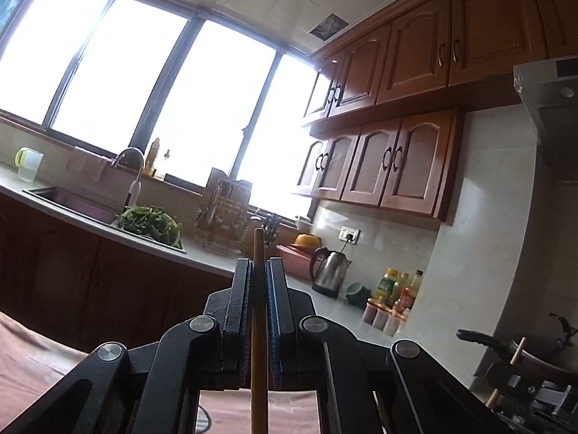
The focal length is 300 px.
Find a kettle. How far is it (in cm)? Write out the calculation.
Position in the image: (328, 278)
Edges: (309, 263), (344, 278)
Apparent size = sqrt((344 - 309)^2 + (278 - 263)^2) = 38 px
True size: about 19.7 cm
Distance = focal length * true size / apparent size = 300 * 19.7 / 38 = 155.5 cm
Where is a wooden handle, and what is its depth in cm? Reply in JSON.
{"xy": [258, 271], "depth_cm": 11.8}
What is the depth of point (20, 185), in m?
1.090
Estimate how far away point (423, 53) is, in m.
0.991
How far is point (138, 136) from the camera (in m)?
1.827
